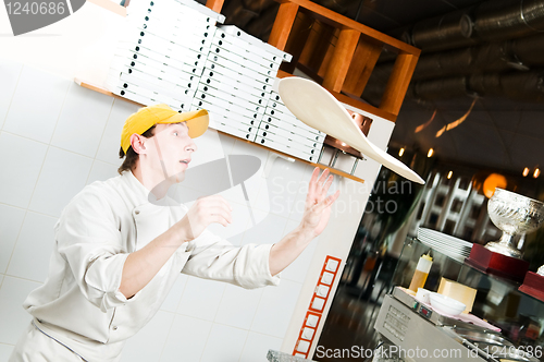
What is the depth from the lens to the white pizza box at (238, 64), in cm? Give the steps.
Opposite edges: (208, 57), (270, 67)
Physical size across the view ≈ 35.1 cm
Size in the image = sqrt((270 - 208)^2 + (67 - 57)^2) = 63 px
Focal length ≈ 450 px
Distance = focal length * physical size / size in the image = 450 * 35.1 / 63 = 250.7 cm
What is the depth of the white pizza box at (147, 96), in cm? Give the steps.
Opposite edges: (116, 88), (185, 106)
Physical size across the view ≈ 37.3 cm
Size in the image = sqrt((185 - 116)^2 + (106 - 88)^2) = 71 px
Distance = focal length * physical size / size in the image = 450 * 37.3 / 71 = 236.4 cm
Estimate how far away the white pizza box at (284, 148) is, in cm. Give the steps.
Opposite edges: (256, 141), (319, 152)
Physical size across the view ≈ 38.6 cm
Size in the image = sqrt((319 - 256)^2 + (152 - 141)^2) = 64 px
Distance = focal length * physical size / size in the image = 450 * 38.6 / 64 = 271.4 cm
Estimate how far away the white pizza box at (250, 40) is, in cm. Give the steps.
Opposite edges: (215, 34), (291, 57)
Physical size across the view ≈ 44.3 cm
Size in the image = sqrt((291 - 215)^2 + (57 - 34)^2) = 79 px
Distance = focal length * physical size / size in the image = 450 * 44.3 / 79 = 252.3 cm
